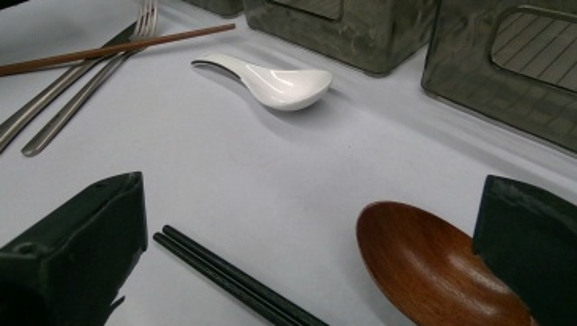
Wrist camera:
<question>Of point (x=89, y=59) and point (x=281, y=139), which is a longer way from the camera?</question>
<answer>point (x=89, y=59)</answer>
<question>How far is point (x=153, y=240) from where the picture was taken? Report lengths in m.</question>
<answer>0.164 m</answer>
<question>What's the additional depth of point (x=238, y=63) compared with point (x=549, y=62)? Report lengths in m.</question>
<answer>0.074 m</answer>
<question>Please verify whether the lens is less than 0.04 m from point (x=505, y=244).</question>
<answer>no</answer>
